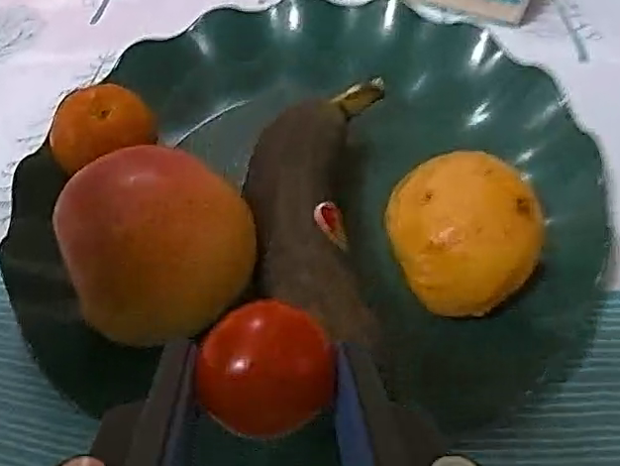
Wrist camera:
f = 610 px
Sweeping your gaze from the left side of the picture, which of the small red tomato located at 265,367 or the orange tangerine located at 102,127 would you notice later? Answer in JSON.
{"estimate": "the small red tomato"}
In a depth map where nearer surfaces are rendered brighter, which of the small red tomato located at 265,367 or the yellow-orange citrus would appear brighter? Answer in JSON.
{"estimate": "the small red tomato"}
Held at the same distance in front of a wrist camera, which would block less of the view, the yellow-orange citrus or the small red tomato located at 265,367? Answer in JSON.
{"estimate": "the small red tomato"}
Where would the red-yellow apple land, top or bottom, once the image is given a quarter-turn counterclockwise? Answer in JSON.
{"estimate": "bottom"}
Which direction, left or right in the image, do you nudge the yellow-orange citrus to move it farther from the small red tomato located at 265,367? Answer in JSON.
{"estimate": "right"}
If someone wrote a plus sign in front of their answer for the length of the small red tomato located at 265,367 minus the length of the yellow-orange citrus, did they err? Answer in JSON.
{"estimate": "yes"}
